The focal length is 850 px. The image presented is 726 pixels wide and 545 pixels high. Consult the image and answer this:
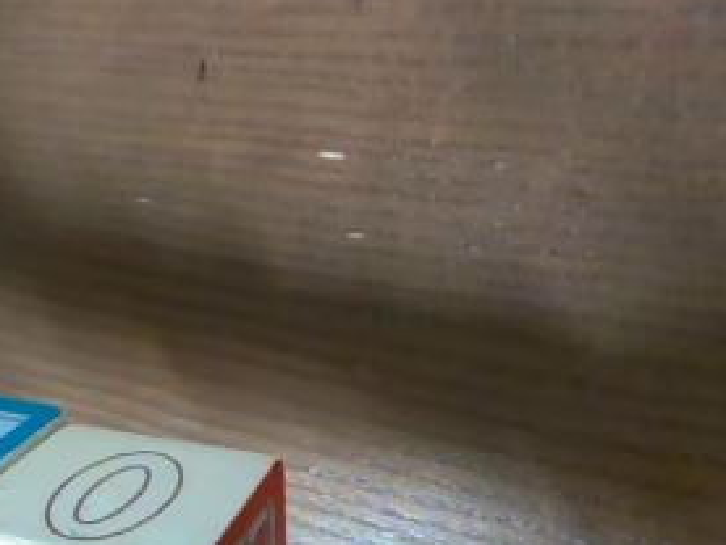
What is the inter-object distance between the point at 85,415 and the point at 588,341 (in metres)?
0.109

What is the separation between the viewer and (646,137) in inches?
6.40

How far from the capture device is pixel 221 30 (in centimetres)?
19.5

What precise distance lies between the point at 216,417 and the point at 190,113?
6.9cm

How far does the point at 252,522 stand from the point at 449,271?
3.21 inches

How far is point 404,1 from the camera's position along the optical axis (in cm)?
18.3

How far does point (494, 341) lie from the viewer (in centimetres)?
16.3

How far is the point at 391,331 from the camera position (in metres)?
0.169

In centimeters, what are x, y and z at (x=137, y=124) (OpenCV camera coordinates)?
(-5.3, -3.5, 19.7)

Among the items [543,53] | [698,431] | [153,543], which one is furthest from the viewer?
[543,53]

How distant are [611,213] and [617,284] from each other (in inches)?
0.51

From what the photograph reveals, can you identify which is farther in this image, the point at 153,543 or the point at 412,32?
the point at 412,32

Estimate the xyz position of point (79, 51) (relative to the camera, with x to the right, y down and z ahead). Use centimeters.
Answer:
(-7.0, -5.4, 20.6)

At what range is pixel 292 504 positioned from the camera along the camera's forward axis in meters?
0.168

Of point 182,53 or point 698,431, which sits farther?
point 182,53

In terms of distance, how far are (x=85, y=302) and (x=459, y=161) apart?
0.295 ft

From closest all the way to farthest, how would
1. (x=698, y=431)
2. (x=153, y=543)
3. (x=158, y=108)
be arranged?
(x=153, y=543) < (x=698, y=431) < (x=158, y=108)

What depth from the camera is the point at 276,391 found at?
0.569 feet

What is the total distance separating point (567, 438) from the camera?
6.13 inches

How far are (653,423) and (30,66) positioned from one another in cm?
16.6

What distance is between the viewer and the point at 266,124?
186mm

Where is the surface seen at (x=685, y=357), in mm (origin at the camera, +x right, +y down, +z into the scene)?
(55, 15, 153)

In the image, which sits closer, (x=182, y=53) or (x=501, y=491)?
(x=501, y=491)
